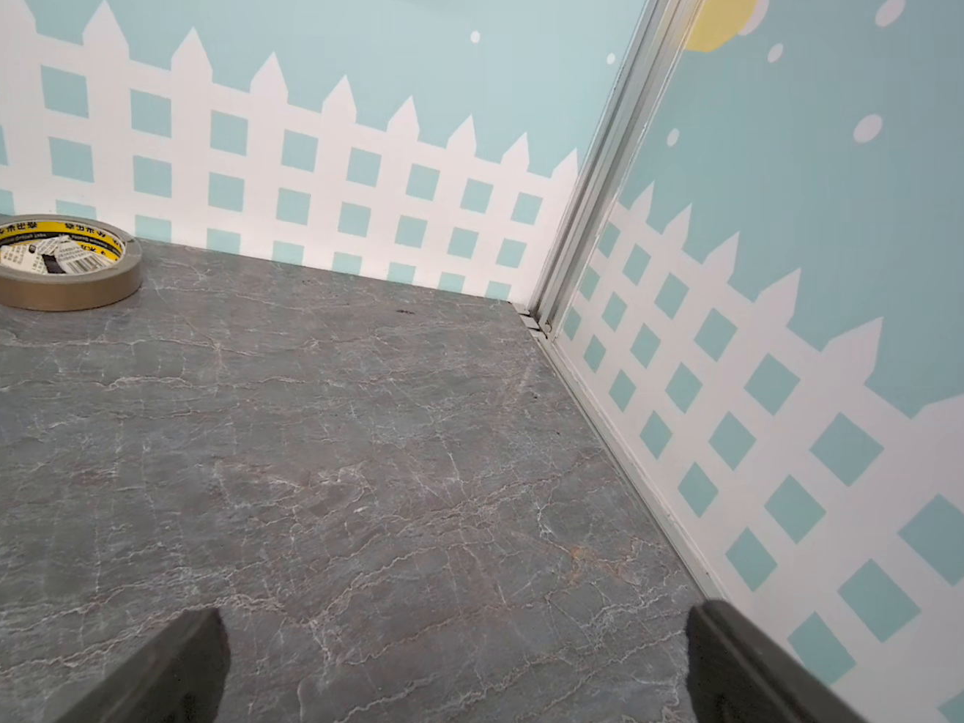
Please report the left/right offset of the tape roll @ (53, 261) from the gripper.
left by 28.3 centimeters
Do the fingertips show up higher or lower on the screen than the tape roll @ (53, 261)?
lower
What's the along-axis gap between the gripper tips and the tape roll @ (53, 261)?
27.2 centimeters
